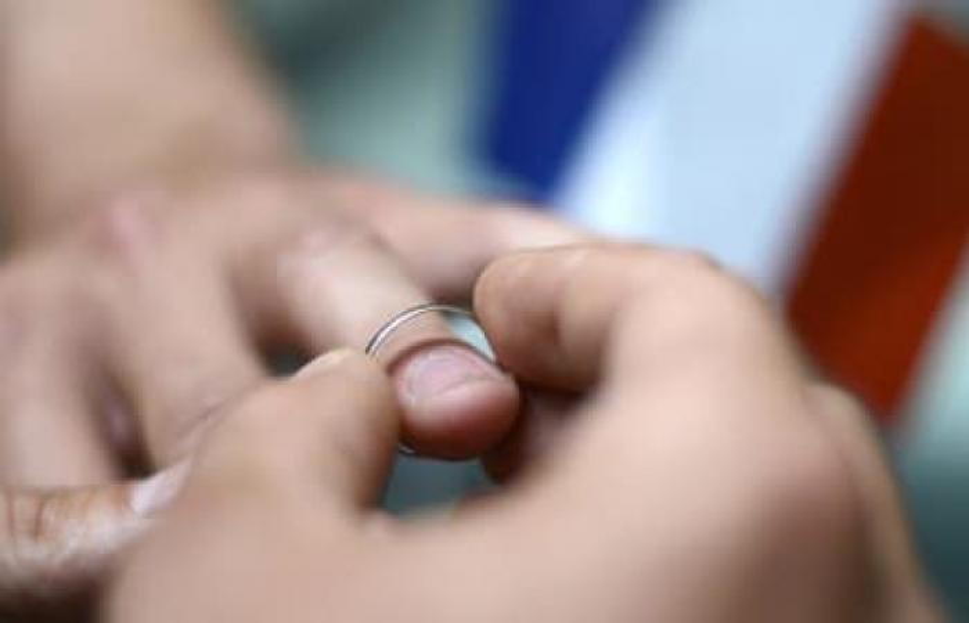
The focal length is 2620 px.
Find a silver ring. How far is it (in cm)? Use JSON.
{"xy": [403, 321], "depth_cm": 35.3}
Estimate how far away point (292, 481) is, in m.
0.276
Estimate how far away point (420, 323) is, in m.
0.351
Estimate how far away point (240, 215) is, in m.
0.423
